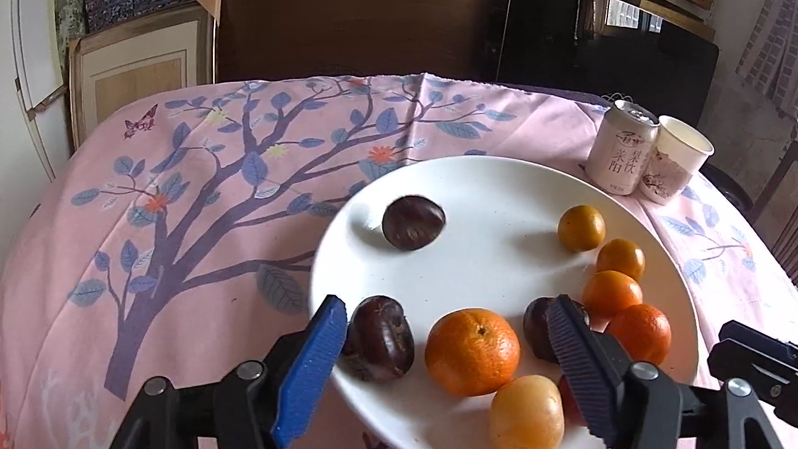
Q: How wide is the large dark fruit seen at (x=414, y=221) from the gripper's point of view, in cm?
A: 3.9cm
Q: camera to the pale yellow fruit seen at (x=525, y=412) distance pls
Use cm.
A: 13.0cm
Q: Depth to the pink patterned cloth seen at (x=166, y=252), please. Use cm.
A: 20.4cm
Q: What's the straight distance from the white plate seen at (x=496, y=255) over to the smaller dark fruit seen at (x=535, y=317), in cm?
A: 7.1cm
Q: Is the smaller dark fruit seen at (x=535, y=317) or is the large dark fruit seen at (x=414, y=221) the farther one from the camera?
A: the large dark fruit
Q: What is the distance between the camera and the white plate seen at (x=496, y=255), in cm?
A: 25.6cm
